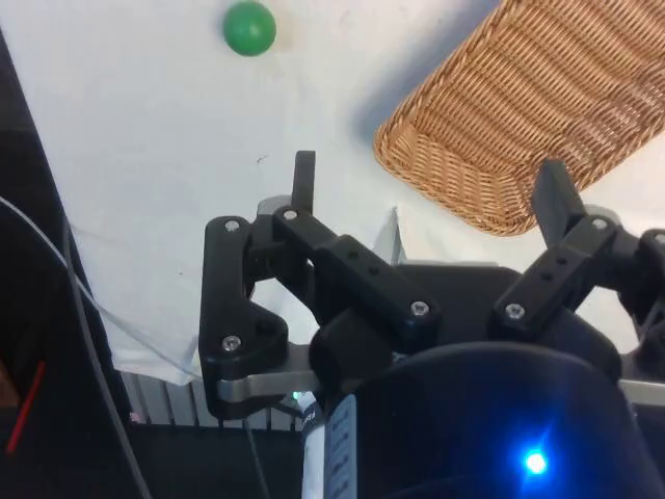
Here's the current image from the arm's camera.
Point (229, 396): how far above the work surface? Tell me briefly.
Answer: Measured up from the work surface, point (229, 396) is at 451 mm.
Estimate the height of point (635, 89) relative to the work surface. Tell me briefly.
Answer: Relative to the work surface, the height of point (635, 89) is 17 mm.
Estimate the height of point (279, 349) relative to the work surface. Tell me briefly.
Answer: Measured up from the work surface, point (279, 349) is at 442 mm.
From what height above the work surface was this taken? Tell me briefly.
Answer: The lens's height over the work surface is 527 mm.
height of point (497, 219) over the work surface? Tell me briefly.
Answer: Point (497, 219) is 57 mm above the work surface.
